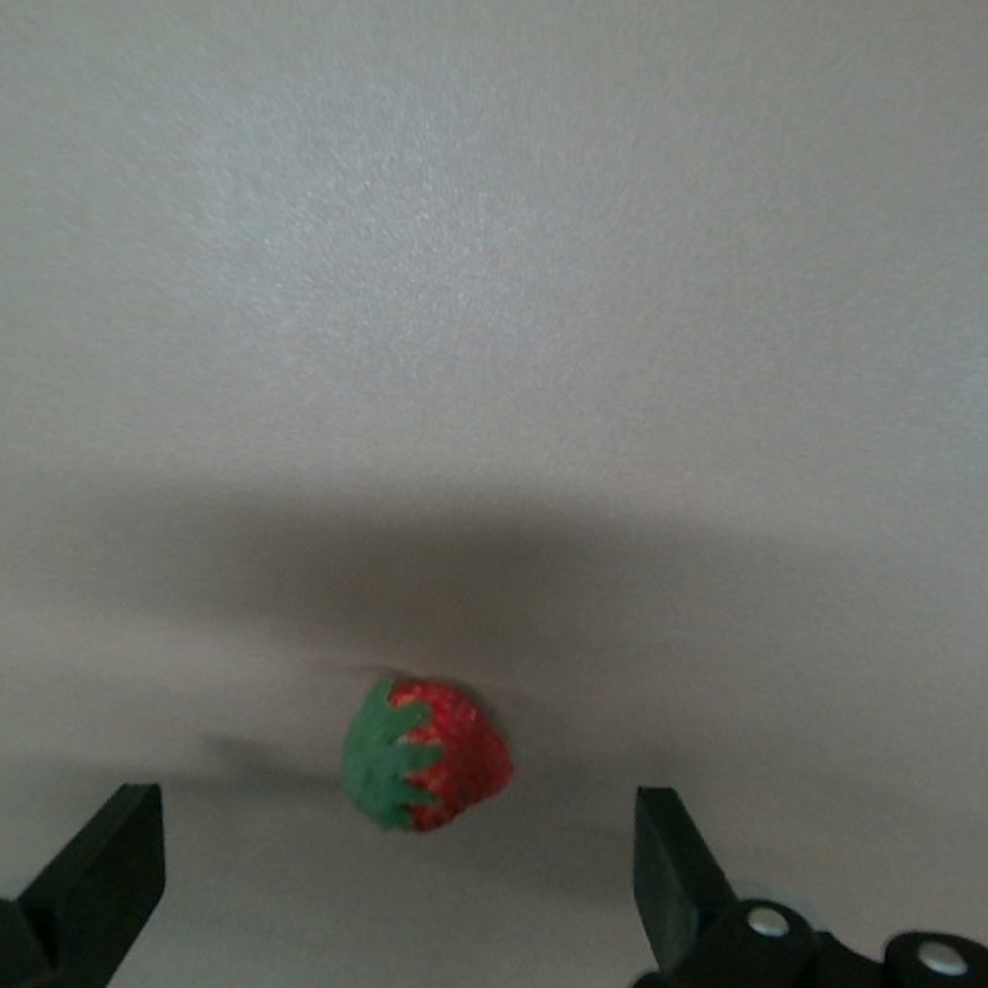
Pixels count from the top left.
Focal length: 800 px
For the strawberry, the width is 3 centimetres.
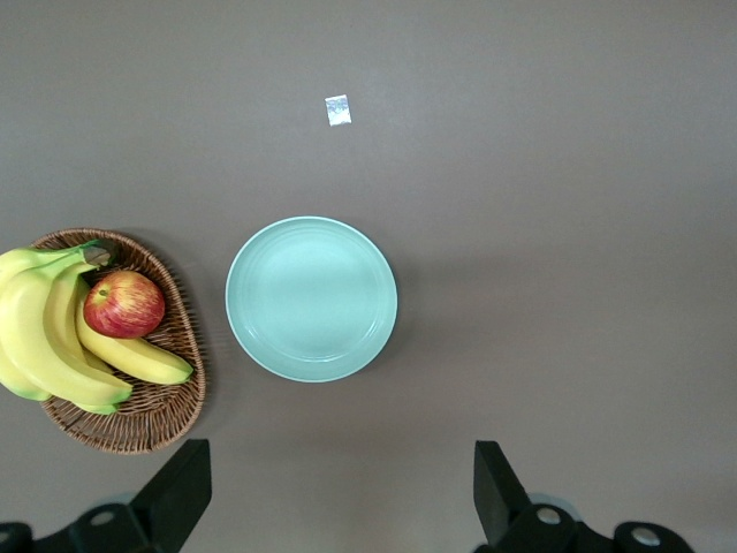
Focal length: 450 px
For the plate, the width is 20 centimetres.
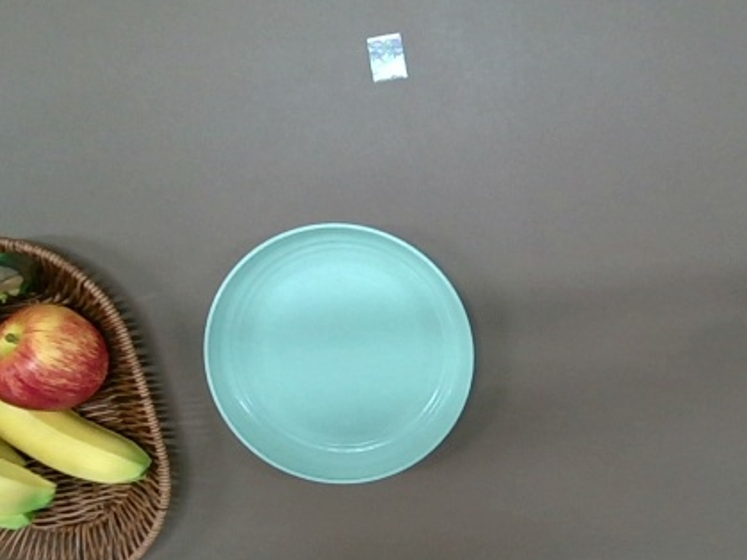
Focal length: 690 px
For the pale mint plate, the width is 20 centimetres.
